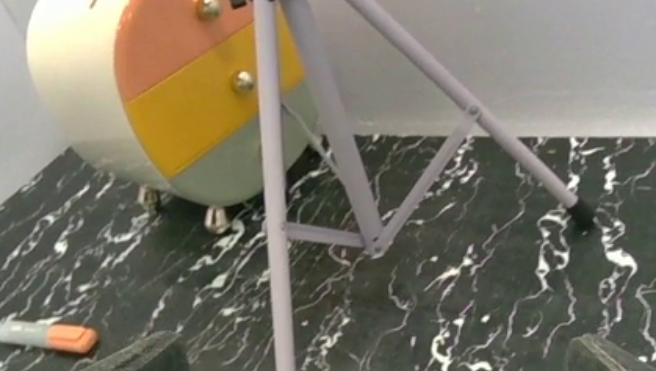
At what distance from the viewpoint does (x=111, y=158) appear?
690 millimetres

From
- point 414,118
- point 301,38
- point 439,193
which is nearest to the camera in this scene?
point 301,38

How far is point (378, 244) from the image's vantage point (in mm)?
573

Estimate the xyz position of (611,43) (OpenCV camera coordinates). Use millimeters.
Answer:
(268, -134, 631)

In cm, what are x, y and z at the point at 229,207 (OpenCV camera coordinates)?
(-10.5, 2.6, 76.3)

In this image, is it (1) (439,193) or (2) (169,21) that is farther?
(1) (439,193)

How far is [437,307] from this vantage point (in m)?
0.544

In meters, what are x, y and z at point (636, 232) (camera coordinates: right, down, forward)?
(0.258, 0.038, 0.541)

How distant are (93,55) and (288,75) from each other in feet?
0.634

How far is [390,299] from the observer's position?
1.864 ft

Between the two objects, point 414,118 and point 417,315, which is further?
point 414,118

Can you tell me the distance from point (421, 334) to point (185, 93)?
0.308 m

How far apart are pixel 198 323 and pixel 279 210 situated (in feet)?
0.709

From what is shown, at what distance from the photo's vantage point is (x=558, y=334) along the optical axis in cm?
48.0

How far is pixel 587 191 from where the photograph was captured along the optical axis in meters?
0.604

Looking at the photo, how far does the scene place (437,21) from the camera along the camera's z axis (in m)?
0.706

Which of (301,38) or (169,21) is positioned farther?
(169,21)

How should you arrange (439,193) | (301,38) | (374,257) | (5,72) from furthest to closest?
(5,72)
(439,193)
(374,257)
(301,38)

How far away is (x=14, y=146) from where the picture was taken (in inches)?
39.15

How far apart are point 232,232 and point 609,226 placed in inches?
14.86

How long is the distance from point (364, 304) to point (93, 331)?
25.7cm

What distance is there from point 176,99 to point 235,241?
15.5 centimetres

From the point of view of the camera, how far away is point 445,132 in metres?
0.761
